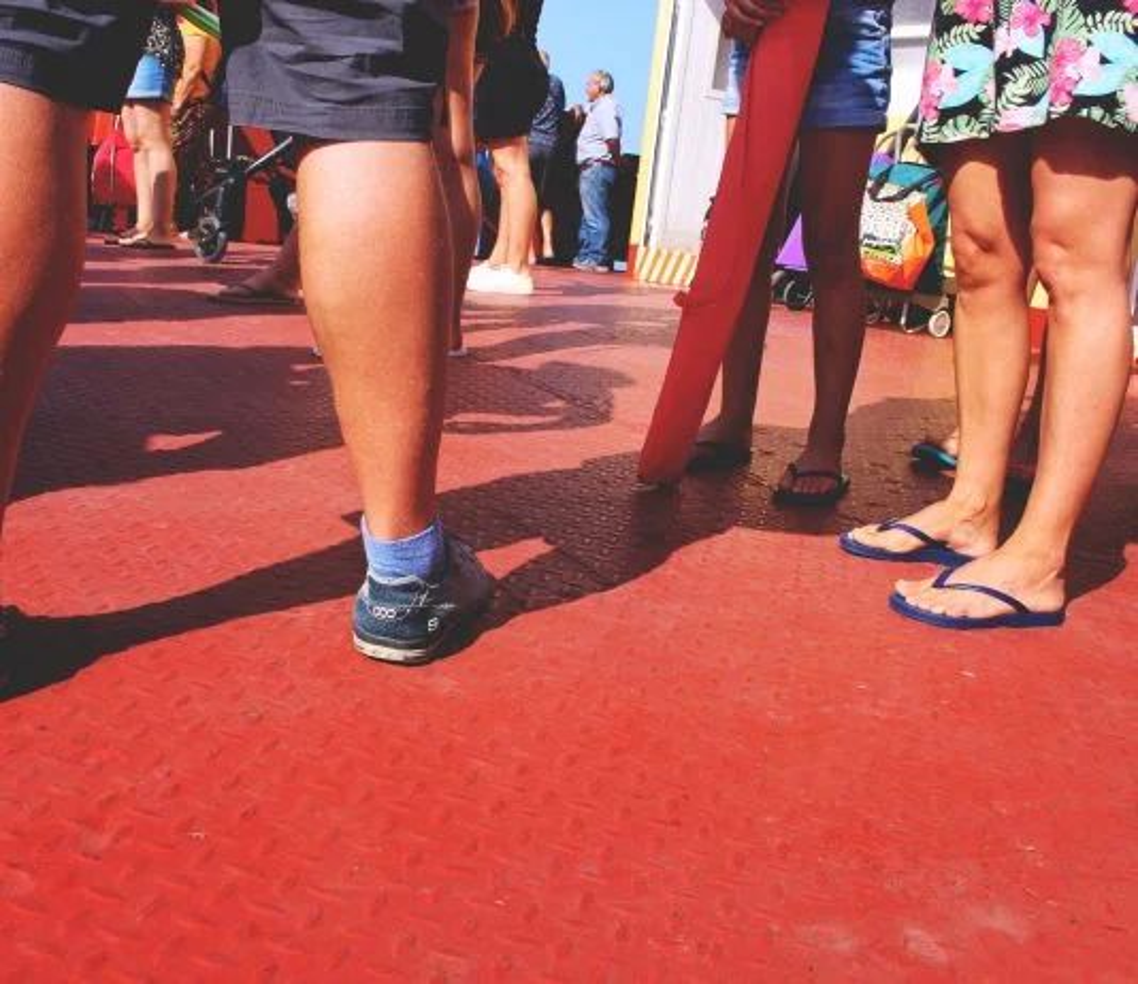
In the real scene, the black flip flop at pixel (250, 297) and the blue flip flop at pixel (979, 622) are separated by 2.83 m, point to point.
Checking the black flip flop at pixel (250, 297) against the blue sneaker at pixel (420, 610), the farther from the camera turns out to be the black flip flop.
Of the pair the point at (665, 772) and the blue flip flop at pixel (979, 622), the one farther out is the blue flip flop at pixel (979, 622).
The point at (378, 120) has a depth from the camera of 2.00 m.
As far as I can tell, the point at (623, 799) is 1.93 m from the camera.
The photo places the point at (254, 3) at a depth of 2.03 m.
